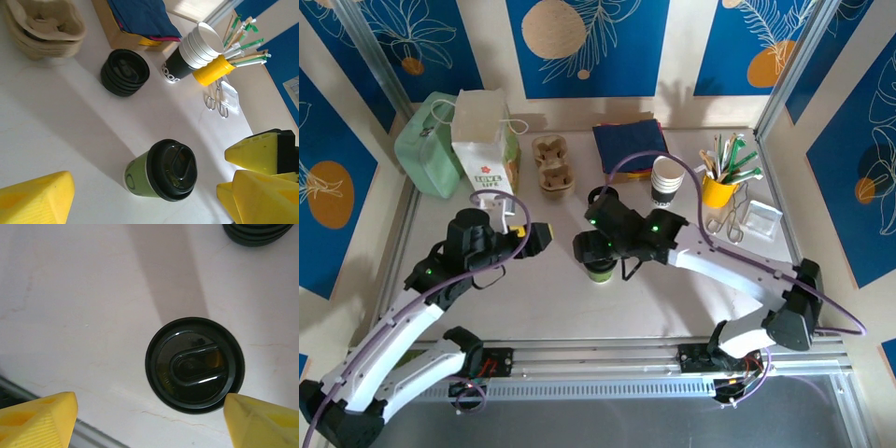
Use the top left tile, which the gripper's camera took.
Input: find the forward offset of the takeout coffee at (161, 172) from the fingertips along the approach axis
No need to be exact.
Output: Around 11 centimeters
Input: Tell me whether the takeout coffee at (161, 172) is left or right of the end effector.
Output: Right
